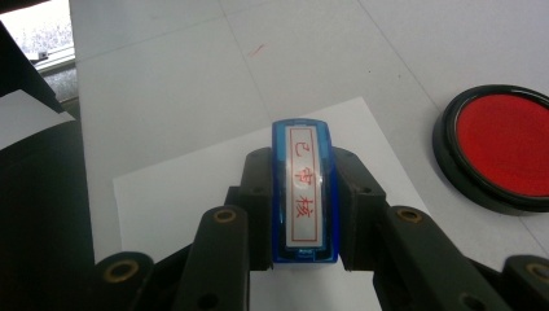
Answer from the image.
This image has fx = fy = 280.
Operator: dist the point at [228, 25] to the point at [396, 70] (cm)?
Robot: 11.6 cm
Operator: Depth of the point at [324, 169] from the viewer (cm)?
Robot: 7.8 cm
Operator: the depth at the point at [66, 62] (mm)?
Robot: 1076 mm
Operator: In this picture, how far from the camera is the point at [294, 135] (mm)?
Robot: 77 mm
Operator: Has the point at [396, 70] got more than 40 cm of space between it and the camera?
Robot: no
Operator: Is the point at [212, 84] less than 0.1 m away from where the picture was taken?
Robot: no
